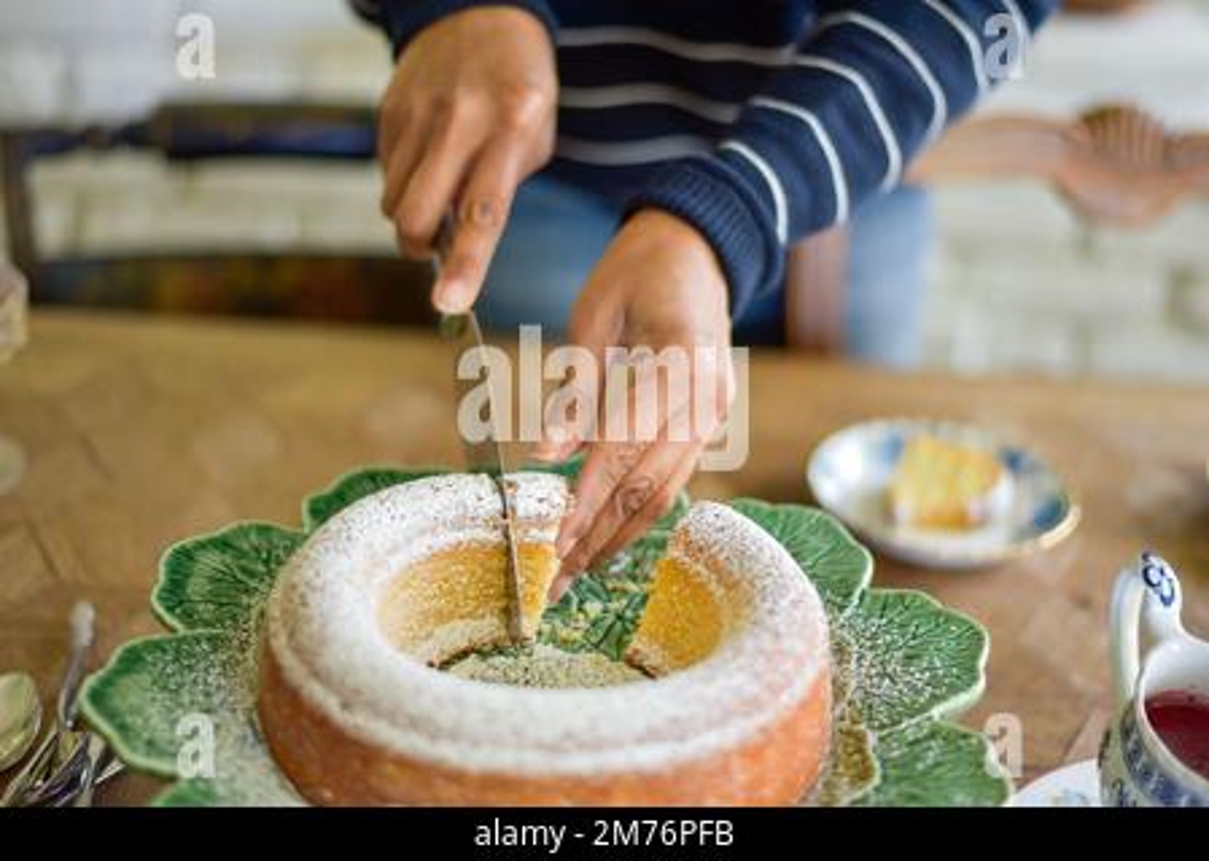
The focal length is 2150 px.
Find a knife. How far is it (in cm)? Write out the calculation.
Location: (488, 447)
Edges: (445, 216), (521, 641)
Size in pixels = sqrt((521 - 445)^2 + (641 - 216)^2) = 432 px
Physical size ≈ 20.8 cm
Depth = focal length * physical size / size in pixels = 2150 * 20.8 / 432 = 103.5 cm
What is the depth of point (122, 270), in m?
1.555
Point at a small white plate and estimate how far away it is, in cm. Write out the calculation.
Location: (871, 474)
Edges: (809, 469), (1075, 526)
Size in pixels = sqrt((1075 - 809)^2 + (526 - 469)^2) = 272 px
Physical size ≈ 15.4 cm
Depth = focal length * physical size / size in pixels = 2150 * 15.4 / 272 = 121.7 cm
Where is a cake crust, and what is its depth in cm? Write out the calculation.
Location: (539, 733)
Edges: (265, 657), (830, 690)
Size in pixels = sqrt((830 - 265)^2 + (690 - 657)^2) = 566 px
Physical size ≈ 22.0 cm
Depth = focal length * physical size / size in pixels = 2150 * 22.0 / 566 = 83.6 cm
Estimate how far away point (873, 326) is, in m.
1.531
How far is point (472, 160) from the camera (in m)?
1.141
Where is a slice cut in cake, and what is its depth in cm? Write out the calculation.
Location: (946, 485)
Edges: (889, 485), (1011, 488)
Size in pixels = sqrt((1011 - 889)^2 + (488 - 485)^2) = 122 px
Physical size ≈ 6.8 cm
Depth = focal length * physical size / size in pixels = 2150 * 6.8 / 122 = 119.8 cm
